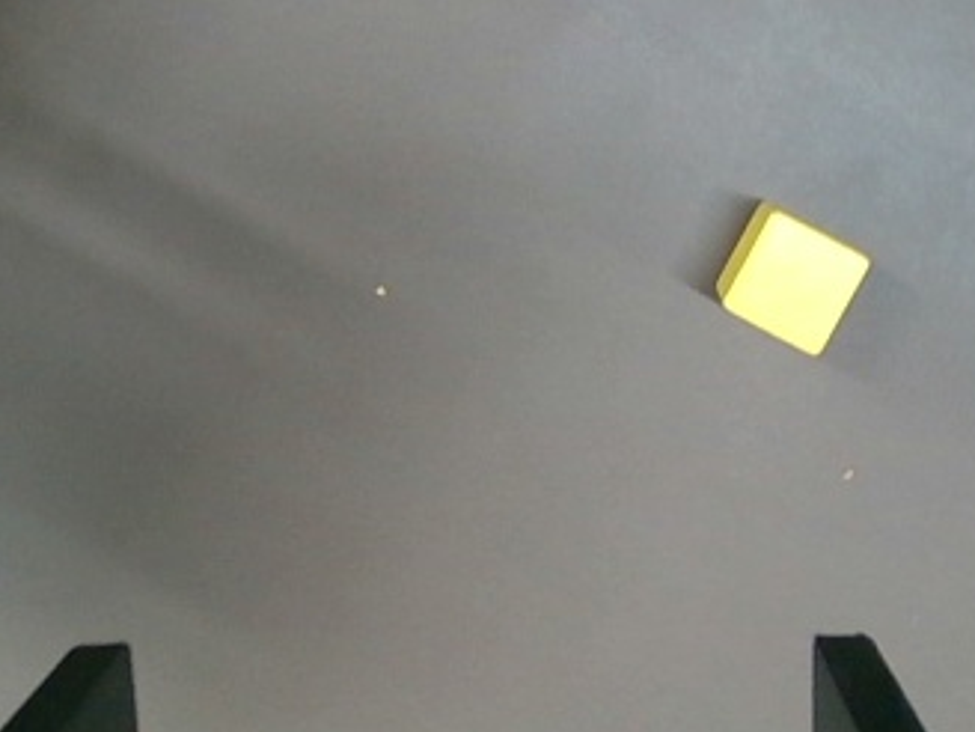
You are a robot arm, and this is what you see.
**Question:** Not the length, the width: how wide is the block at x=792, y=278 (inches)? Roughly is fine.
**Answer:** 2

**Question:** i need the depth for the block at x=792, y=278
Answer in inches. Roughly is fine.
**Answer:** 20

